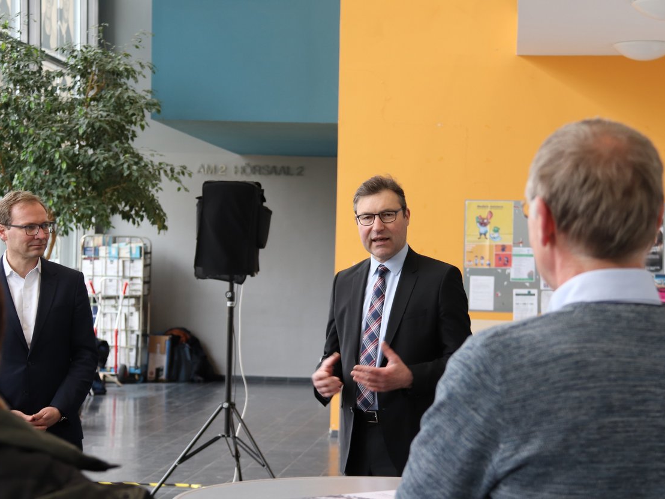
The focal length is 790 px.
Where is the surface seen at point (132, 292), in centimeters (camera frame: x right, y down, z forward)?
(-275, 59, 1088)

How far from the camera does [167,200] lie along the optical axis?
1147 cm

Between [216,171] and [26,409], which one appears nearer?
[26,409]

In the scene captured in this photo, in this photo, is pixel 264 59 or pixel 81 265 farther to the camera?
pixel 81 265

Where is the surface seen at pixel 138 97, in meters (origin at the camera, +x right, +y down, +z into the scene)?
(-2.11, -1.66, 8.59)

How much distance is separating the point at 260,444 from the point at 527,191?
6.36 m

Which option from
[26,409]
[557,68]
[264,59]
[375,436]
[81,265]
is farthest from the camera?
[81,265]

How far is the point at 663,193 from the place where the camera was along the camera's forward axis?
43.9 inches

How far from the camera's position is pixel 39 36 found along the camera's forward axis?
10.3 m

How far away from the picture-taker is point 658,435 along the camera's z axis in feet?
3.42

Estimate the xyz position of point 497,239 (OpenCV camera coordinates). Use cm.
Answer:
(126, -8, 601)

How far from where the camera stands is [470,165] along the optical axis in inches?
241

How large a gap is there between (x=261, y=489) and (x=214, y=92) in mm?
6882

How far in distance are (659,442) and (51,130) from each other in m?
7.46

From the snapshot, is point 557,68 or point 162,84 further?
point 162,84

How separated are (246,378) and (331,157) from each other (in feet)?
11.4

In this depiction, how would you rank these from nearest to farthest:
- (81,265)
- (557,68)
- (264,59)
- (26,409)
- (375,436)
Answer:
(375,436)
(26,409)
(557,68)
(264,59)
(81,265)

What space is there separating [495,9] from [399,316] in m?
4.07

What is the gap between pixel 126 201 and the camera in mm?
8530

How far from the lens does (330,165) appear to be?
1125cm

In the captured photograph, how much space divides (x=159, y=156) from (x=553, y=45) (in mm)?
7059

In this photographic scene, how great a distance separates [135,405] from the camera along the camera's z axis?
900 centimetres

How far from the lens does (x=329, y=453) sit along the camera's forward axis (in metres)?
6.80
